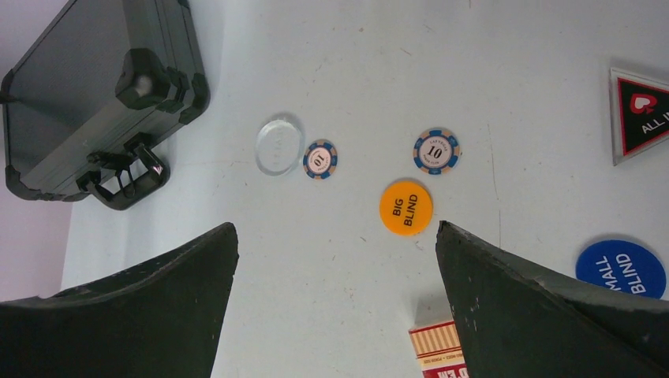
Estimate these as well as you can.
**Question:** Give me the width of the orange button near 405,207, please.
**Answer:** About 48 mm.

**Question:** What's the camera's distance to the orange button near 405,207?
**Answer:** About 309 mm.

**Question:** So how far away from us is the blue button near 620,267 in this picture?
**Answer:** About 232 mm.

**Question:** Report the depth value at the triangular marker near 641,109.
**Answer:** About 232 mm.

